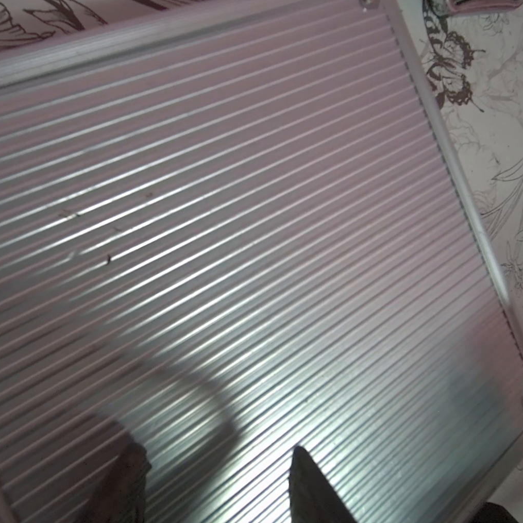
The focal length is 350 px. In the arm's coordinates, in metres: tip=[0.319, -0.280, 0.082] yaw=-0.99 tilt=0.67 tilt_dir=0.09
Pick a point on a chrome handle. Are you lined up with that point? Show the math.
Chrome handle: pixel (462, 5)
Spot straight below the gripper: (207, 452)
Offset right in the image ≈ 0.202 m
Offset up in the image ≈ 0.236 m
Image right, in the arm's axes = (cos(yaw), sin(yaw)) = (cos(-0.99), sin(-0.99)) = (0.549, -0.836)
Image up, in the arm's axes = (-sin(yaw), cos(yaw)) = (0.836, 0.549)
Move = offset right * image right + offset up * image up = 0.202 * (0.549, -0.836) + 0.236 * (0.836, 0.549) = (0.308, -0.039) m
Goal = tip + move = (0.319, -0.280) + (0.308, -0.039) = (0.627, -0.319) m
Length of the move = sqrt(0.308^2 + (-0.039)^2) = 0.310 m
Lined up (within 0.02 m)? 0.310 >= 0.02, so no
